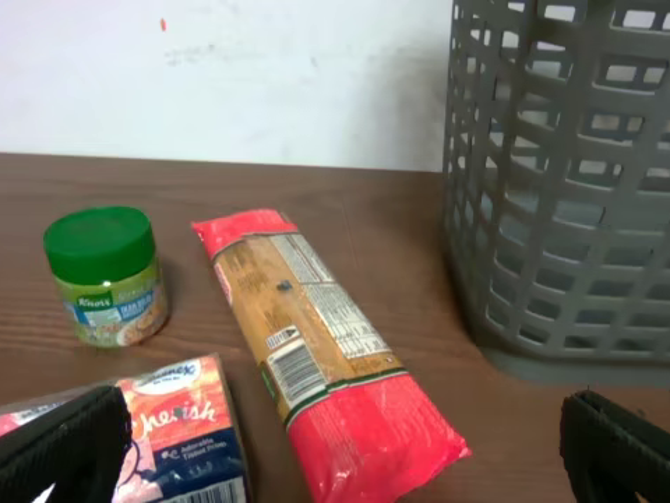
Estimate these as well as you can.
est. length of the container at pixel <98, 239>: 0.10 metres
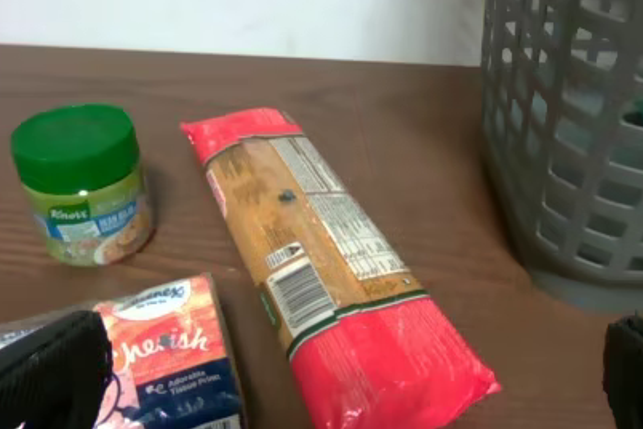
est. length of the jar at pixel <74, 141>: 0.10 metres
